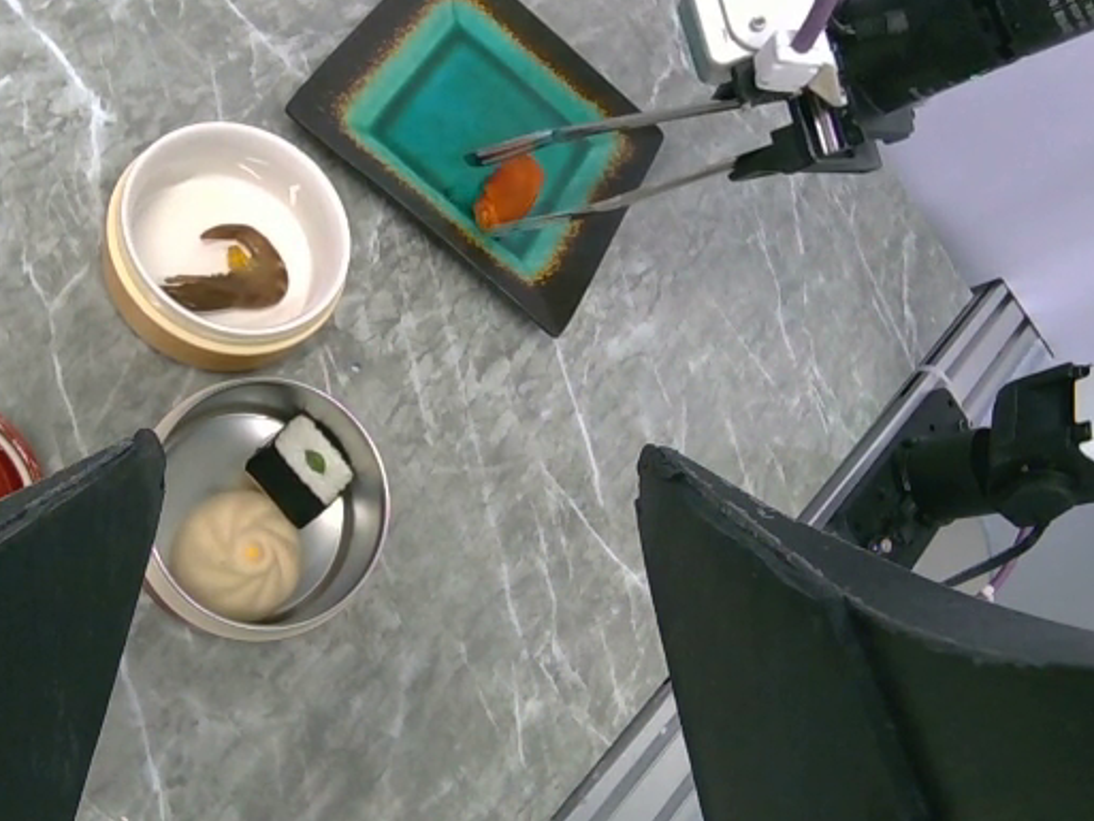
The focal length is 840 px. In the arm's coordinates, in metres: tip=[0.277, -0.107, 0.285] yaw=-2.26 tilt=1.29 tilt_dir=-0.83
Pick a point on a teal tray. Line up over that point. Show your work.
Teal tray: at (412, 79)
Spot straight below the gripper: (175, 584)
Offset right in the picture ≈ 0.112 m
Offset up in the picture ≈ 0.317 m
Picture right, in the arm's axes = (cos(yaw), sin(yaw)) = (cos(-2.26), sin(-2.26)) = (-0.636, -0.772)
Picture up, in the arm's axes = (-sin(yaw), cos(yaw)) = (0.772, -0.636)
Move = offset right × picture right + offset up × picture up = 0.112 × (-0.636, -0.772) + 0.317 × (0.772, -0.636) = (0.173, -0.288) m
Goal = tip + move = (0.277, -0.107) + (0.173, -0.288) = (0.450, -0.395) m
Length of the move = √(0.173² + (-0.288)²) = 0.336 m
Already lined up (within 0.02 m)? 0.336 ≥ 0.02, so no
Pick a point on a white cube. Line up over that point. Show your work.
White cube: at (301, 468)
Spot straight below the gripper: (175, 584)
Offset right in the picture ≈ 0.050 m
Offset up in the picture ≈ 0.056 m
Picture right, in the arm's axes = (cos(yaw), sin(yaw)) = (cos(-2.26), sin(-2.26)) = (-0.636, -0.772)
Picture up, in the arm's axes = (-sin(yaw), cos(yaw)) = (0.772, -0.636)
Move = offset right × picture right + offset up × picture up = 0.050 × (-0.636, -0.772) + 0.056 × (0.772, -0.636) = (0.011, -0.074) m
Goal = tip + move = (0.277, -0.107) + (0.011, -0.074) = (0.288, -0.181) m
Length of the move = √(0.011² + (-0.074)²) = 0.075 m
Already lined up (within 0.02 m)? 0.075 ≥ 0.02, so no
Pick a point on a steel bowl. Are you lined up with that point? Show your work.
Steel bowl: at (359, 538)
Spot straight below the gripper: (175, 584)
Offset right in the picture ≈ 0.084 m
Offset up in the picture ≈ 0.027 m
Picture right, in the arm's axes = (cos(yaw), sin(yaw)) = (cos(-2.26), sin(-2.26)) = (-0.636, -0.772)
Picture up, in the arm's axes = (-sin(yaw), cos(yaw)) = (0.772, -0.636)
Move = offset right × picture right + offset up × picture up = 0.084 × (-0.636, -0.772) + 0.027 × (0.772, -0.636) = (-0.033, -0.082) m
Goal = tip + move = (0.277, -0.107) + (-0.033, -0.082) = (0.244, -0.189) m
Length of the move = √((-0.033)² + (-0.082)²) = 0.088 m
Lined up (within 0.02 m)? 0.088 ≥ 0.02, so no
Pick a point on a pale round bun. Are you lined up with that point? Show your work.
Pale round bun: at (237, 542)
Spot straight below the gripper: (175, 584)
Offset right in the picture ≈ 0.025 m
Offset up in the picture ≈ 0.020 m
Picture right, in the arm's axes = (cos(yaw), sin(yaw)) = (cos(-2.26), sin(-2.26)) = (-0.636, -0.772)
Picture up, in the arm's axes = (-sin(yaw), cos(yaw)) = (0.772, -0.636)
Move = offset right × picture right + offset up × picture up = 0.025 × (-0.636, -0.772) + 0.020 × (0.772, -0.636) = (0.000, -0.032) m
Goal = tip + move = (0.277, -0.107) + (0.000, -0.032) = (0.277, -0.139) m
Length of the move = √(0.000² + (-0.032)²) = 0.032 m
Lined up (within 0.02 m)? 0.032 ≥ 0.02, so no
